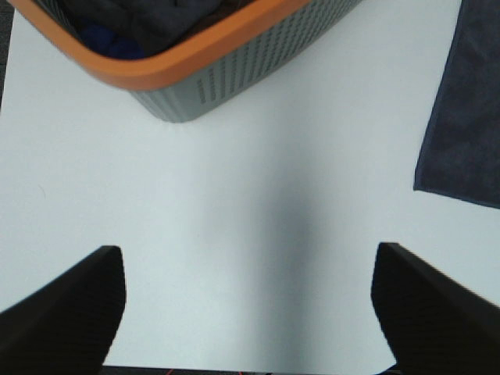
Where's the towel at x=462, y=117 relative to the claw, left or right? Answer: right
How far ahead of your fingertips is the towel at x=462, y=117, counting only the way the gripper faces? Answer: ~30.7 cm
